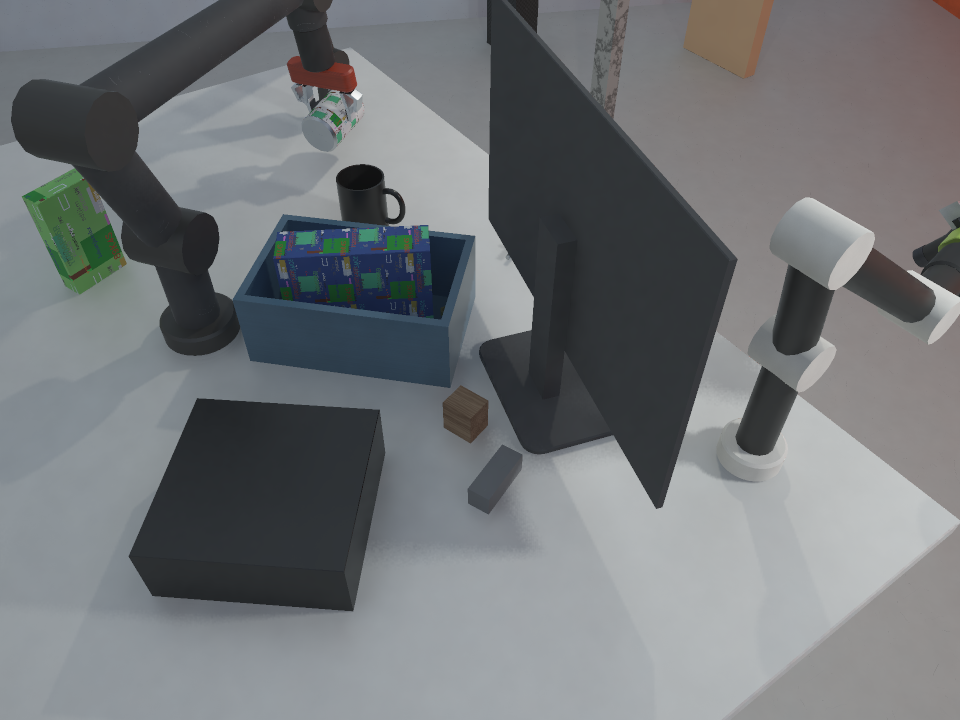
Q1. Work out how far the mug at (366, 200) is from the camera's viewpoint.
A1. Approx. 1307 mm.

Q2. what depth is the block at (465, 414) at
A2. Approx. 1030 mm.

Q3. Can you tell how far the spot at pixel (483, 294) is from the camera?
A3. Approx. 1272 mm.

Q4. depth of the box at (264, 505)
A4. Approx. 888 mm.

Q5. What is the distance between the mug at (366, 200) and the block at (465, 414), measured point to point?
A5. Approx. 465 mm.

